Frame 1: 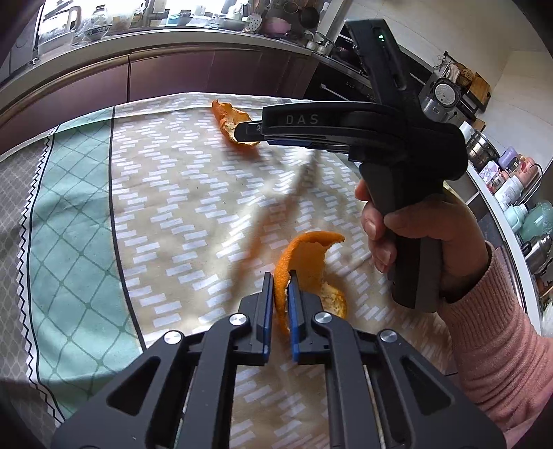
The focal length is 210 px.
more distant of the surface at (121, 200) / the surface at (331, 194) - the surface at (331, 194)
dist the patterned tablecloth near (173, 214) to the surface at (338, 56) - 1.820 meters
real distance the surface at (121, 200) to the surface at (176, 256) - 0.067 meters
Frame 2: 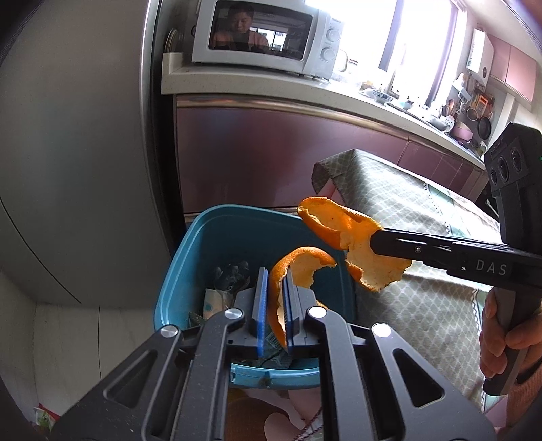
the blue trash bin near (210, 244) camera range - 0.270 meters
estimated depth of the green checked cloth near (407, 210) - 0.247 meters
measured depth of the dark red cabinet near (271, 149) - 0.487 meters
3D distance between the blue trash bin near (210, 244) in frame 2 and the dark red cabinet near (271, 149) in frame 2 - 0.308 meters
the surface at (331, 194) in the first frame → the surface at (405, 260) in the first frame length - 0.113 meters
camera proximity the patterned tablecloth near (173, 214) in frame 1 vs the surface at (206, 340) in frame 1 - the surface at (206, 340) in frame 1
